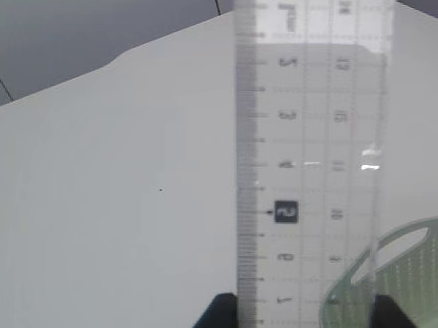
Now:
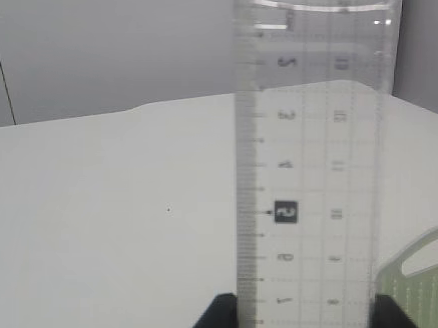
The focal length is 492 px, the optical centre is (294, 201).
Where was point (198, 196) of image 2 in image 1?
[189, 169]
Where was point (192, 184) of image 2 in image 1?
[182, 155]
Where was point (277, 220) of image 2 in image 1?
moved
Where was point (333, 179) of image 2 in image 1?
moved
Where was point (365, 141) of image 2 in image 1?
moved
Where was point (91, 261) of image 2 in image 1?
[104, 259]
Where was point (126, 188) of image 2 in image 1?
[122, 169]
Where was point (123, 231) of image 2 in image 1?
[126, 221]
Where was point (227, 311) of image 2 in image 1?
on the gripper
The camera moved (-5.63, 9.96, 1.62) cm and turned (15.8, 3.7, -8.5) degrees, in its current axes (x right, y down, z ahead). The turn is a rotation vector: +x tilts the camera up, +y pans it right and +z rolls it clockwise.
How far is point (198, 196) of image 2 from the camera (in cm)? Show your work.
Same point in image 1: (189, 169)
Lens distortion: small
Corrected for the turn = (189, 169) rotated by (-15.8, -3.7, 8.5) degrees = (149, 288)
Parallax in y = 288 - 196 = 92 px
Pixels from centre = 288 - 201 = 87 px
Depth = (focal length * move down - pixels from centre * move ahead) / parallax = (492 * 9.96 - 87 * 1.62) / 92 = (4900.32 - 140.94) / 92 = 4759.38 / 92 = 51.7 cm
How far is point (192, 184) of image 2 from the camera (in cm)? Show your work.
Same point in image 1: (182, 155)
Lens distortion: small
Corrected for the turn = (182, 155) rotated by (-15.8, -3.7, 8.5) degrees = (145, 273)
Parallax in y = 273 - 184 = 89 px
Pixels from centre = 273 - 201 = 72 px
Depth = (focal length * move down - pixels from centre * move ahead) / parallax = (492 * 9.96 - 72 * 1.62) / 89 = (4900.32 - 116.64) / 89 = 4783.68 / 89 = 53.7 cm
